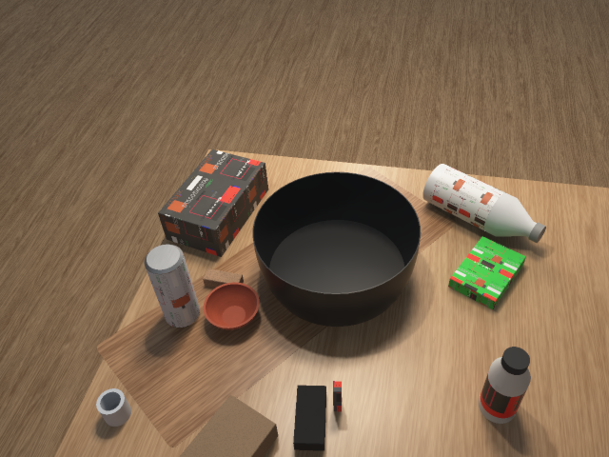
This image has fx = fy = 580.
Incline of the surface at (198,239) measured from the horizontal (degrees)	90 degrees
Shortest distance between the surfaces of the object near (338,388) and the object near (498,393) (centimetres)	17.8 cm
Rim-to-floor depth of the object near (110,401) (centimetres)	3.2 cm
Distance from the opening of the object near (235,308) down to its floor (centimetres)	2.7 cm
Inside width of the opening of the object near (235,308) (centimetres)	7.6 cm
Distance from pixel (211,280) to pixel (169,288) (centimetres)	11.7 cm
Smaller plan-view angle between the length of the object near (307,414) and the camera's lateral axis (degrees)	87 degrees
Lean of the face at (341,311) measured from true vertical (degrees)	6 degrees
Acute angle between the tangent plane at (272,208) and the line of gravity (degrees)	3 degrees
